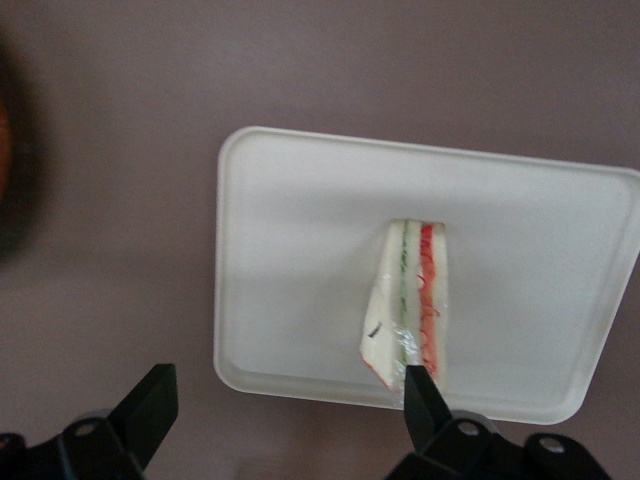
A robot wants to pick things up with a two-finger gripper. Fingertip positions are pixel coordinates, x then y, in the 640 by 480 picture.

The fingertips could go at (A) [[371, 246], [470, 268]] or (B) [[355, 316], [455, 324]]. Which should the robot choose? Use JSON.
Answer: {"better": "B", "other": "slips"}

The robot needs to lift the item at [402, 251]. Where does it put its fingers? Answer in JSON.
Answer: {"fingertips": [[362, 301], [452, 309]]}

